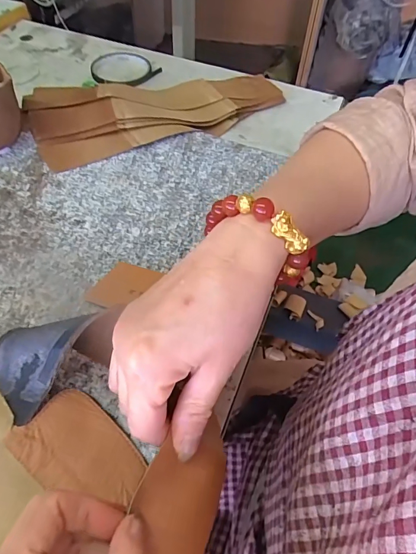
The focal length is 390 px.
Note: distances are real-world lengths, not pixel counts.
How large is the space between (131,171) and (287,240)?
0.838 ft

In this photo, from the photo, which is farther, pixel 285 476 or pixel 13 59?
pixel 13 59

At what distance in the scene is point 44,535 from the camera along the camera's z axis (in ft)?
0.561

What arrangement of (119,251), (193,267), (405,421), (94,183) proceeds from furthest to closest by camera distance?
(94,183) > (119,251) > (193,267) > (405,421)

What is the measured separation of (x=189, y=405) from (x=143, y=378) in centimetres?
3.6

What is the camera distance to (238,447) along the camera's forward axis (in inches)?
15.54

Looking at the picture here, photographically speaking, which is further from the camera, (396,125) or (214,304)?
(396,125)

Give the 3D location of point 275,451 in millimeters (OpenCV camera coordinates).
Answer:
(55, 142, 317)

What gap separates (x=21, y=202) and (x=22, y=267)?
8.2 centimetres

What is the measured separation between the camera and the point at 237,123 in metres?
0.503

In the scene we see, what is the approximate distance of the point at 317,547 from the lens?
0.193 meters

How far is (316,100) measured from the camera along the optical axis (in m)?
0.553

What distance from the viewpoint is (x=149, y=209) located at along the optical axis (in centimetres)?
37.9

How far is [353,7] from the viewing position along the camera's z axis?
1.533 metres

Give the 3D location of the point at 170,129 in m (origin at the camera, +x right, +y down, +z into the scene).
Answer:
(-0.044, -0.173, 0.457)

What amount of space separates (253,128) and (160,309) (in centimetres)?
38.3

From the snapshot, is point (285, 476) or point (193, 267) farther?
point (285, 476)

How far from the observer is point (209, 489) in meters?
0.229

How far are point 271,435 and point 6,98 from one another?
1.362 ft

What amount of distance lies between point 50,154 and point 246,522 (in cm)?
40.5

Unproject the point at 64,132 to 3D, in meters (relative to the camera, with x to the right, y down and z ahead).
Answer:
(-0.160, -0.162, 0.437)

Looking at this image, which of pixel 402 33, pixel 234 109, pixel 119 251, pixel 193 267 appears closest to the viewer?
pixel 193 267

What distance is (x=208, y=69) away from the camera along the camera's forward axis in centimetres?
58.9
